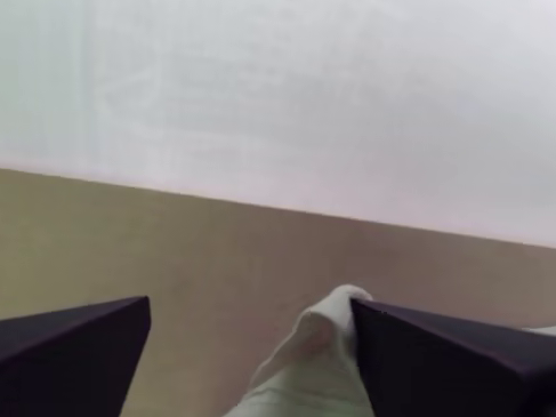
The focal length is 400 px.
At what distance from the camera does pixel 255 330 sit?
0.202 m

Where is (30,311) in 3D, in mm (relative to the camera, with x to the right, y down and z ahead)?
(-126, 54, 169)

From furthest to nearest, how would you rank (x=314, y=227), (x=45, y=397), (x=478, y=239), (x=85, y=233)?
(x=478, y=239) > (x=314, y=227) > (x=85, y=233) > (x=45, y=397)

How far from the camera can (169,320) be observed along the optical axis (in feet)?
0.630

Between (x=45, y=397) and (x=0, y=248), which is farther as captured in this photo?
(x=0, y=248)

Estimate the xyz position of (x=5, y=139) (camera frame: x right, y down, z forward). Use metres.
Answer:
(-0.181, -0.046, 0.215)

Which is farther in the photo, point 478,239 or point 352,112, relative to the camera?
point 478,239

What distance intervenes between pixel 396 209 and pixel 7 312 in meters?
0.275

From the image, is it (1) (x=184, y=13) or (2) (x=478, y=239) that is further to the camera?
(2) (x=478, y=239)

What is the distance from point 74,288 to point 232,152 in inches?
5.01

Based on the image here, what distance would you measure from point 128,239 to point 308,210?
12.8 centimetres

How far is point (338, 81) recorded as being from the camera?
0.220 meters

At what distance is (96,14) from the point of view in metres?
0.170

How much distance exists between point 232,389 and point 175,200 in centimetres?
12.2

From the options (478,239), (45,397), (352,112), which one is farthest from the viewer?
(478,239)

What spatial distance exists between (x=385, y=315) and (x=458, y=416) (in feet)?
0.120

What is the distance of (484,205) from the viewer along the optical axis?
31.7cm

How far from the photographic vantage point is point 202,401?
17.0 centimetres

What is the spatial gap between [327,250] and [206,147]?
3.98 inches

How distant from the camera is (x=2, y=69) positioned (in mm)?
180

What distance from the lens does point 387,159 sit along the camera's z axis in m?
0.268

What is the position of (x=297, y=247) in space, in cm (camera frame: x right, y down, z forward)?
(1.2, 2.4, 24.7)

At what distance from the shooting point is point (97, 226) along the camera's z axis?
0.702 feet
